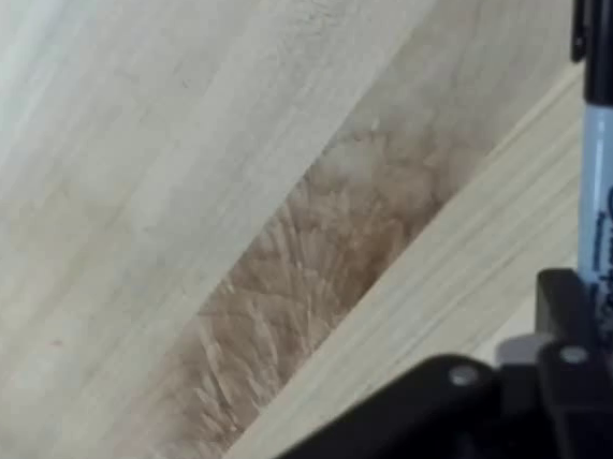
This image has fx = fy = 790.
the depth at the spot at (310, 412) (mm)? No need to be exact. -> It's 305 millimetres away.
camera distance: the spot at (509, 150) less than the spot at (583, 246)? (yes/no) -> no
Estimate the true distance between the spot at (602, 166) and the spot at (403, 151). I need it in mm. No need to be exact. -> 116 millimetres
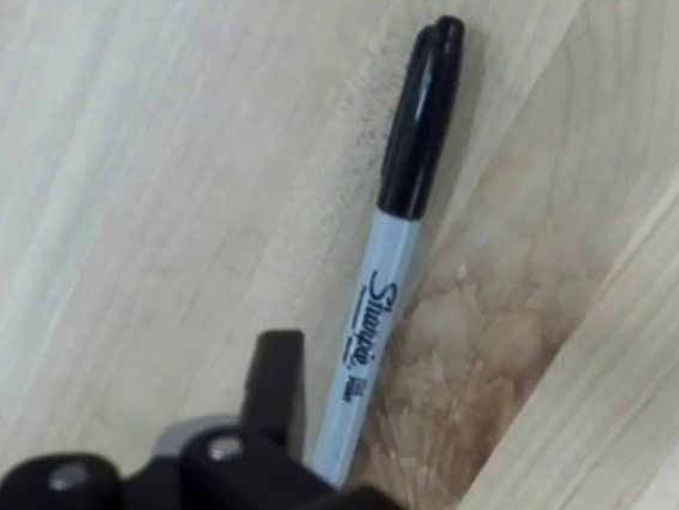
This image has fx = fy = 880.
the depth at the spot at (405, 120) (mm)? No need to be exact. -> It's 222 millimetres away.
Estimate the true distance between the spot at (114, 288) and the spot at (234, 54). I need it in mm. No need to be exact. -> 76 millimetres
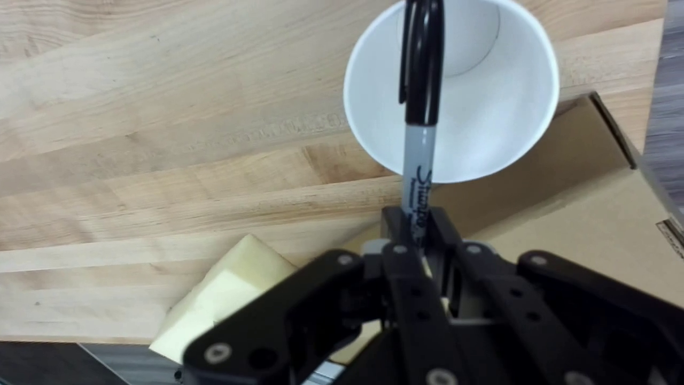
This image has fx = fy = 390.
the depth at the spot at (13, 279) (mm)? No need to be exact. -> It's 612 millimetres away.
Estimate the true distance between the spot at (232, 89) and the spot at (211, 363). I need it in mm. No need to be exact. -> 269 millimetres
